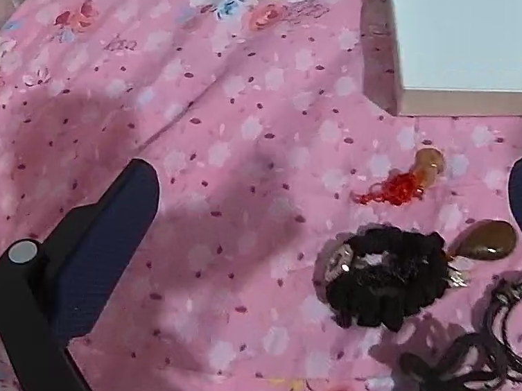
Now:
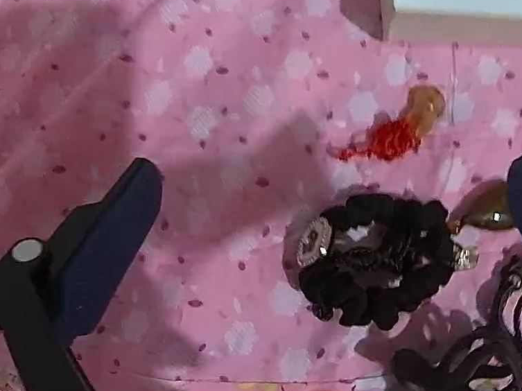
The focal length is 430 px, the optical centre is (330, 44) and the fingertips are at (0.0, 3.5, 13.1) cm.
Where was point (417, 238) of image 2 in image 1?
[420, 261]
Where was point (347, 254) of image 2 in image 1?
[364, 271]
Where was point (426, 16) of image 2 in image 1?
[430, 92]
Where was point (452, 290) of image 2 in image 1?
[450, 306]
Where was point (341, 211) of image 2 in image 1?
[361, 240]
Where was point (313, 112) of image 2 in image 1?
[341, 168]
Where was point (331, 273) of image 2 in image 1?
[351, 284]
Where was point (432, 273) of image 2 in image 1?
[432, 283]
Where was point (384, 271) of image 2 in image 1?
[393, 285]
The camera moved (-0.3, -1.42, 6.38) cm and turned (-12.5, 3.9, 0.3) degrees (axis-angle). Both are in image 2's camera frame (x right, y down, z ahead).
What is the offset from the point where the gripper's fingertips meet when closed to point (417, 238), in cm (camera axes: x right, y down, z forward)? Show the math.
Match in image 1: (420, 261)
Lens distortion: too large to triangulate
Estimated depth ≈ 16.7 cm
Right of the camera ≈ 3.7 cm
Down from the camera ≈ 8.2 cm
Offset = (right, down, depth) - fingertips = (3.7, 8.2, 16.7) - (0.0, 3.5, 13.1) = (3.7, 4.7, 3.6) cm
Would closing now pinch that exact spot? no
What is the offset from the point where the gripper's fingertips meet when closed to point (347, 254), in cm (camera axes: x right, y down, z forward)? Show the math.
Match in image 1: (364, 271)
Lens distortion: too large to triangulate
Estimated depth ≈ 16.1 cm
Right of the camera ≈ 0.7 cm
Down from the camera ≈ 8.6 cm
Offset = (right, down, depth) - fingertips = (0.7, 8.6, 16.1) - (0.0, 3.5, 13.1) = (0.7, 5.1, 3.0) cm
Would closing now pinch that exact spot? no
